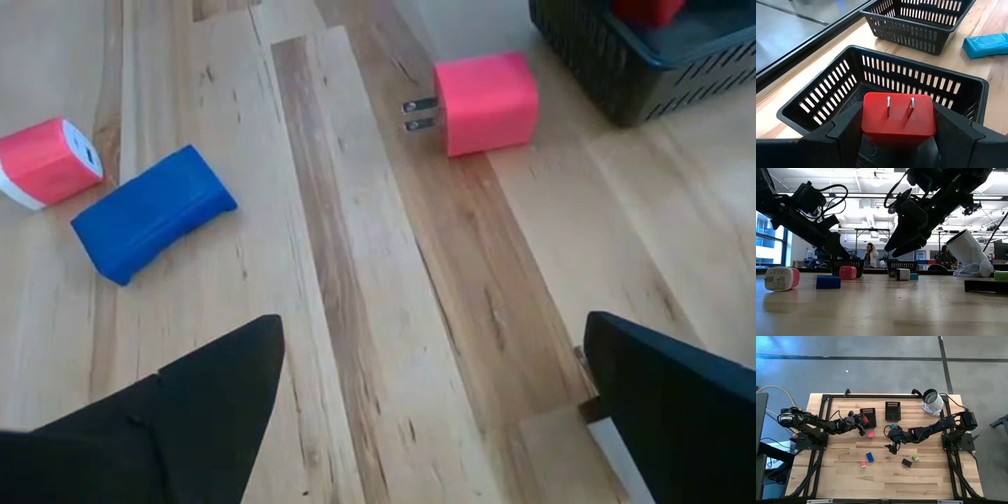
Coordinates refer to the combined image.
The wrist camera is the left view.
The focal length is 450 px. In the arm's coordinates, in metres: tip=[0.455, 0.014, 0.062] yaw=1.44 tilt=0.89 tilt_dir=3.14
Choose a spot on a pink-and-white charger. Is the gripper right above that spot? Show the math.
Pink-and-white charger: at (40, 159)
Where the gripper would land: (458, 392)
Offset right in the picture ≈ -0.180 m
Offset up in the picture ≈ 0.099 m
Picture right, in the arm's axes = (cos(yaw), sin(yaw)) = (cos(1.44), sin(1.44)) = (0.130, 0.991)
Picture up, in the arm's axes = (-sin(yaw), cos(yaw)) = (-0.991, 0.130)
Move = offset right × picture right + offset up × picture up = -0.180 × (0.130, 0.991) + 0.099 × (-0.991, 0.130) = (-0.122, -0.166) m
Goal = tip + move = (0.455, 0.014) + (-0.122, -0.166) = (0.333, -0.152) m
Distance to move = √((-0.122)² + (-0.166)²) = 0.206 m
Lined up (within 0.02 m)? 0.206 ≥ 0.02, so no
